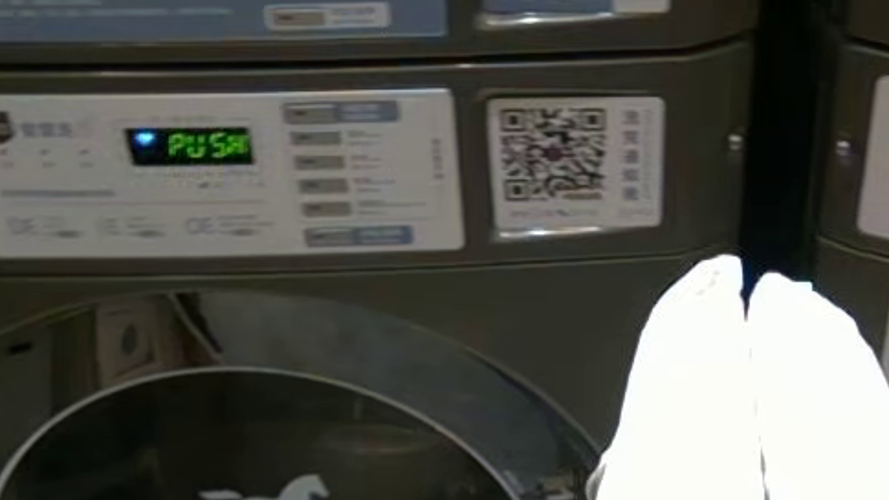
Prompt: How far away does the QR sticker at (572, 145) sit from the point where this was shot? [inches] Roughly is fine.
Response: 28 inches.

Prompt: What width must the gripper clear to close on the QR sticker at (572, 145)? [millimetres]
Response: 99 millimetres.

